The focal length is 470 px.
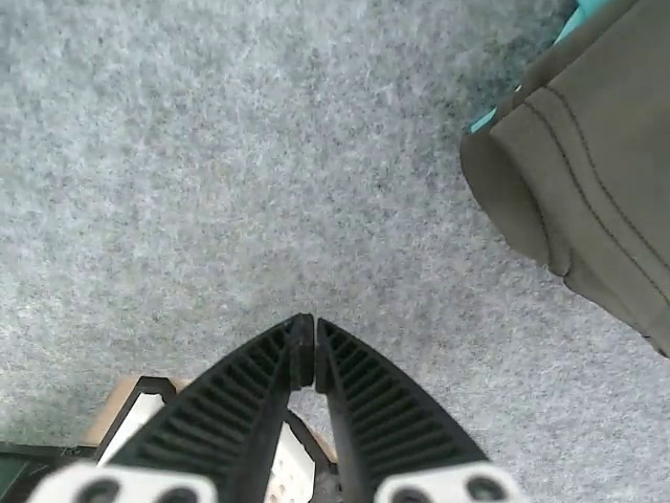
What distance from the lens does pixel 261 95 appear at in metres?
0.17

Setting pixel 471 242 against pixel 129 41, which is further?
pixel 471 242

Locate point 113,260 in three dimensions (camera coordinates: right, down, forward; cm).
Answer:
(-9.9, 0.4, 20.3)

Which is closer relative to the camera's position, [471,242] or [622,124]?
[622,124]

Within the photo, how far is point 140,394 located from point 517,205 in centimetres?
19.3

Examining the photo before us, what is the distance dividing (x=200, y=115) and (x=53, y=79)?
5.3cm

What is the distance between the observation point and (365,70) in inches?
6.62

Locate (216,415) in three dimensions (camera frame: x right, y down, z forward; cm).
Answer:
(-2.5, 3.2, 9.2)

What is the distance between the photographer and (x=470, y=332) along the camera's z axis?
215mm

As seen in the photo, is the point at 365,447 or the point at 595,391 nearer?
the point at 365,447

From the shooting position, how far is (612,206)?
0.473ft

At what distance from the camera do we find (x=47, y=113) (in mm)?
177

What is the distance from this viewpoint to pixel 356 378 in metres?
0.11

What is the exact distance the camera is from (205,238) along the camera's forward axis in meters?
0.20

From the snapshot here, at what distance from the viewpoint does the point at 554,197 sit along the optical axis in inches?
5.47

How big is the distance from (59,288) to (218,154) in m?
0.10

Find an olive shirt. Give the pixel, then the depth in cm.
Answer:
(587, 158), 13.5 cm

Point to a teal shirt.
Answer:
[484, 121]

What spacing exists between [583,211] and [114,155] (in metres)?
0.17
